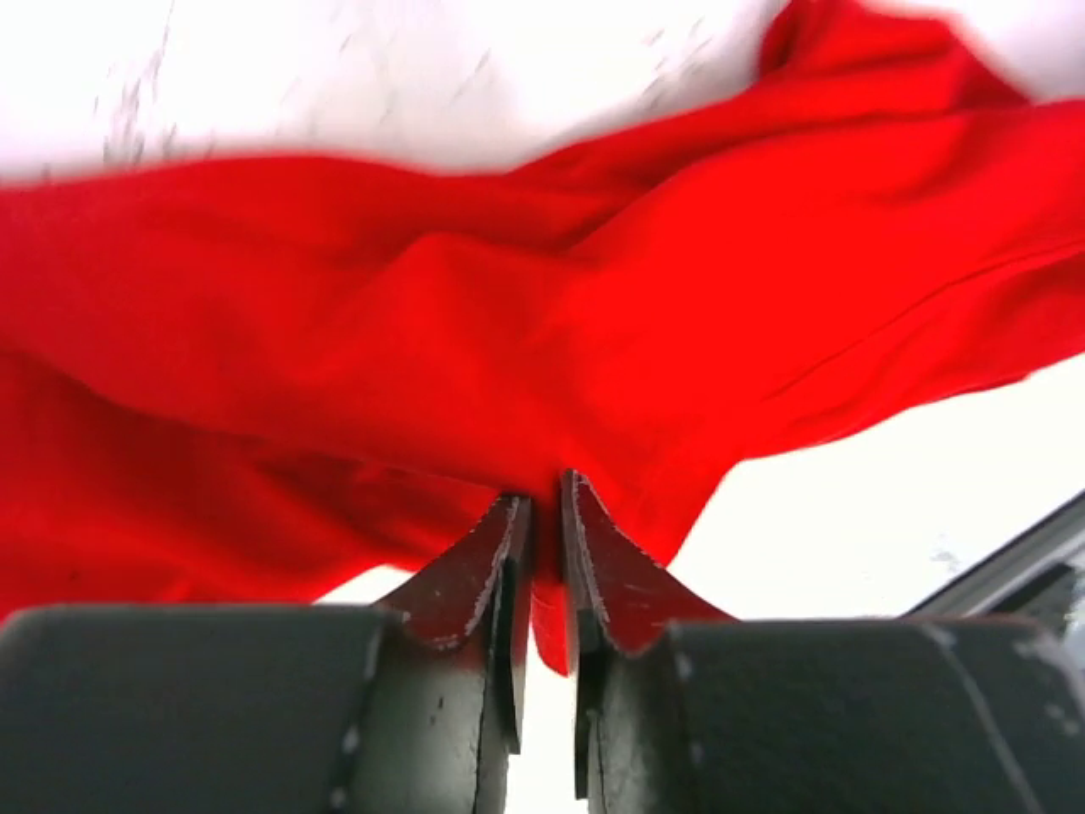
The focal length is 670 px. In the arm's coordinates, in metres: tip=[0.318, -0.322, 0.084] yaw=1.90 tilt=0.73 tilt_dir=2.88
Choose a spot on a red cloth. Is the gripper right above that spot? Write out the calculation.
Red cloth: at (268, 360)
Where the gripper would land: (501, 457)
Gap right in the picture ≈ -0.051 m
Gap up in the picture ≈ 0.027 m
Picture right, in the arm's axes = (cos(yaw), sin(yaw)) = (cos(1.90), sin(1.90)) = (-0.323, 0.946)
Picture up, in the arm's axes = (-sin(yaw), cos(yaw)) = (-0.946, -0.323)
Move = gap right * picture right + gap up * picture up = -0.051 * (-0.323, 0.946) + 0.027 * (-0.946, -0.323) = (-0.009, -0.057) m
Goal = tip + move = (0.318, -0.322) + (-0.009, -0.057) = (0.309, -0.379) m
Distance to move = sqrt((-0.009)^2 + (-0.057)^2) = 0.058 m
Lined up (within 0.02 m)? 0.058 >= 0.02, so no
